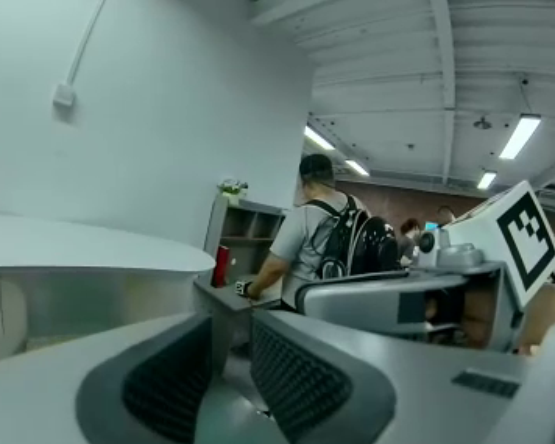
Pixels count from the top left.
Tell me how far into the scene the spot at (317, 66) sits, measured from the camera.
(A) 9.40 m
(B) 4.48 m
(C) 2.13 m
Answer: (C)
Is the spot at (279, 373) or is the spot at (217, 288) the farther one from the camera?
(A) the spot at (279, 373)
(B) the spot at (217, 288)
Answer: (B)
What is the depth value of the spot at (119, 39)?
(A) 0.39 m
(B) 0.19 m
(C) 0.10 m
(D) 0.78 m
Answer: (D)
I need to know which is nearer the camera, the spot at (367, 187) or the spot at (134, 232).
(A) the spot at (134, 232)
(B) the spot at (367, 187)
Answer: (A)
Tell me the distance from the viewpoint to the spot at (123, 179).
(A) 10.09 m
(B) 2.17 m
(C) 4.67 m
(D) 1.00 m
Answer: (D)
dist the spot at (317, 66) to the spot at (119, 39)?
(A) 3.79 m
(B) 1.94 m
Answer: (B)
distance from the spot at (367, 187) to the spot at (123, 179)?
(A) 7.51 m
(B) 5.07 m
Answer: (B)
